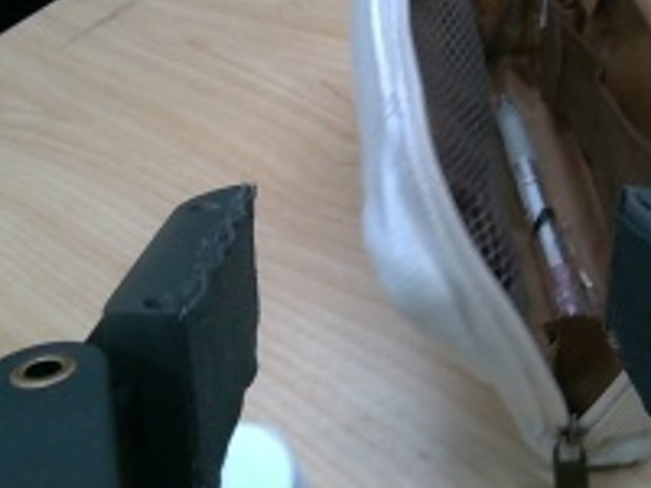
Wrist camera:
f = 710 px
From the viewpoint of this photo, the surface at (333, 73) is 0.386 m away.
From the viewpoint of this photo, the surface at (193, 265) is 0.081 m away.
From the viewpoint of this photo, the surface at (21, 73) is 0.477 m away.
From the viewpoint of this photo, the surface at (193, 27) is 0.462 m away.
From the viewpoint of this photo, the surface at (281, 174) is 0.340 m away.
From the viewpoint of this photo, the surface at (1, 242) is 0.358 m away.
